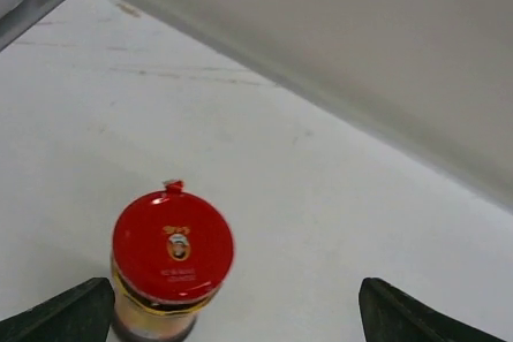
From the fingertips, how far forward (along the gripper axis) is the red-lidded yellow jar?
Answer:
0.07 m
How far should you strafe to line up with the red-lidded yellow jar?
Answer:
0.03 m left
